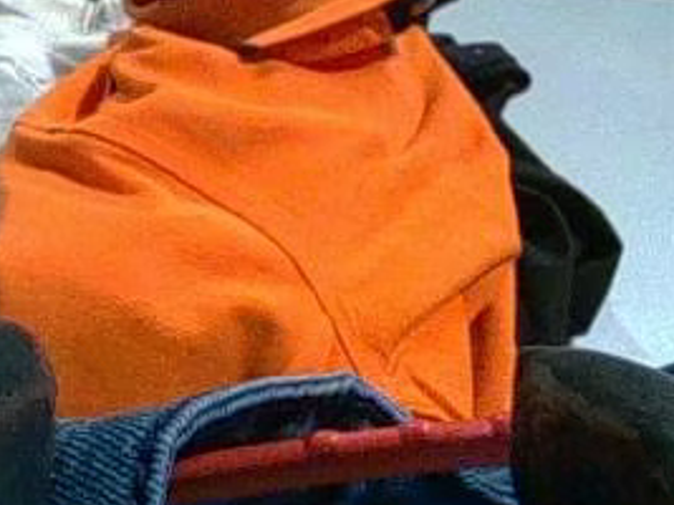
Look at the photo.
Calculate the distance from pixel (597, 430) to pixel (324, 223). (Unit: centimeters) Just the number. 30
Calculate the distance from pixel (559, 382) to pixel (455, 175). (Unit: centimeters) Just the number. 35
Calculate the distance from pixel (76, 54) to pixel (261, 430). (Unit: centimeters) Just the number. 45
Camera distance of pixel (256, 319), in centimeters? Just the number. 34
Pixel (597, 430) closer than 5 cm to the lens? No.
Less than 80 cm between the lens and pixel (324, 223)? Yes.
In terms of depth, which comes first from the camera: pixel (261, 430) or pixel (559, 382)? pixel (559, 382)
